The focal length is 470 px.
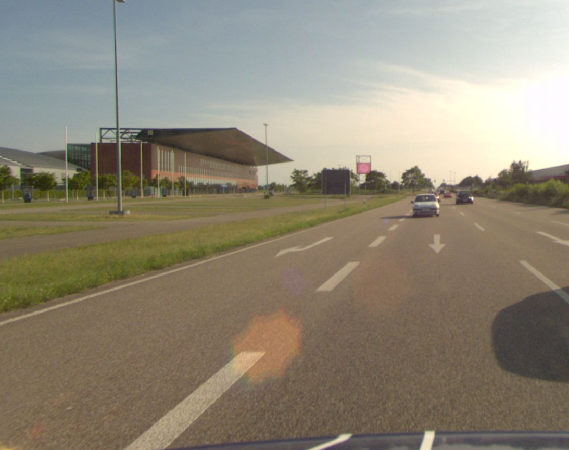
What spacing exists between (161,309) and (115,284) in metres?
2.58

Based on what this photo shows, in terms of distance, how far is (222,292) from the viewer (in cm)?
919

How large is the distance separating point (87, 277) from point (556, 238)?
1243cm

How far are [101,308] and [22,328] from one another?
108 centimetres

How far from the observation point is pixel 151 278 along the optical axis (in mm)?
11308

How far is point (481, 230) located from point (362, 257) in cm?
755

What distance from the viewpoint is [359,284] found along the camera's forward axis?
873 cm

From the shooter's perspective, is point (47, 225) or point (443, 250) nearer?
point (443, 250)

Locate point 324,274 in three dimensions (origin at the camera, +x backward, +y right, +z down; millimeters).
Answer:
(-10083, 926, 1019)

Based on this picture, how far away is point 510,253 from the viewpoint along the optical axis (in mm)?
10879

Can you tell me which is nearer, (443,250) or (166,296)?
(166,296)

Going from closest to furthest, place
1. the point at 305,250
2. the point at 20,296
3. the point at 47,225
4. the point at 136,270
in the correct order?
the point at 20,296
the point at 136,270
the point at 305,250
the point at 47,225

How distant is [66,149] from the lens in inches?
3451

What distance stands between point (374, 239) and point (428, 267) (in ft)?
21.3

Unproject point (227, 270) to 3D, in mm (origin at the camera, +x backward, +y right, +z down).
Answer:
(-11693, -1081, 1008)

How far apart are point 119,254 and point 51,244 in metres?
12.8

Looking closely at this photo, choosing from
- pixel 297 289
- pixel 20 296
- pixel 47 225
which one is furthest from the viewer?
pixel 47 225

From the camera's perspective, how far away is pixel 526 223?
19.1 metres

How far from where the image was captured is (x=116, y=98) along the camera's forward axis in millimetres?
47975

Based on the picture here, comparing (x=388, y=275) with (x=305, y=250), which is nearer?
(x=388, y=275)

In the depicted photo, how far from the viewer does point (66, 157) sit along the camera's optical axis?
8778cm

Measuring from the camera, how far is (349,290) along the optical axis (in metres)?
8.34

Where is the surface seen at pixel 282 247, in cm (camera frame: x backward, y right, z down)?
(-1604, 13, 70)
